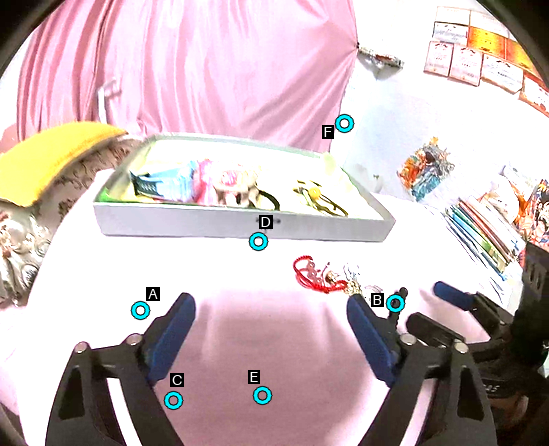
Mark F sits 130.9 centimetres from the camera.
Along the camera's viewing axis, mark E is 10.2 centimetres out.
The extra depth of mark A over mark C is 3.7 centimetres.
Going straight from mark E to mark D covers 13.9 centimetres.
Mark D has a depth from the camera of 20.6 centimetres.
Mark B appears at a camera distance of 18.2 centimetres.
